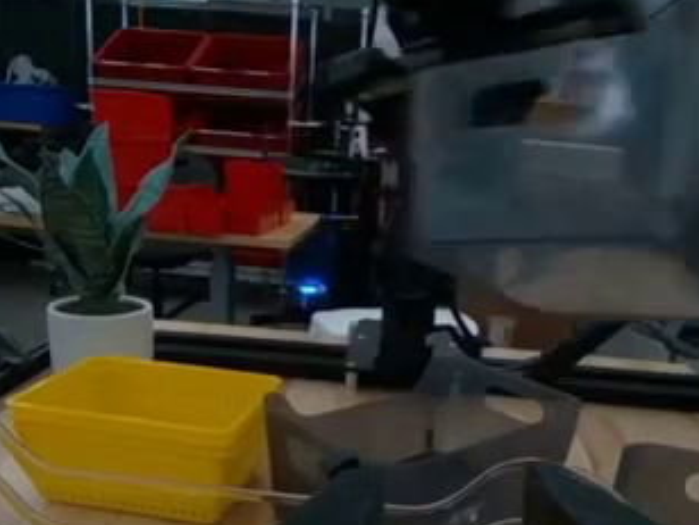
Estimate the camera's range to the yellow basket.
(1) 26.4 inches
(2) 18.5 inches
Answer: (2) 18.5 inches
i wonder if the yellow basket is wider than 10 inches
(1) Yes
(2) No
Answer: (2) No
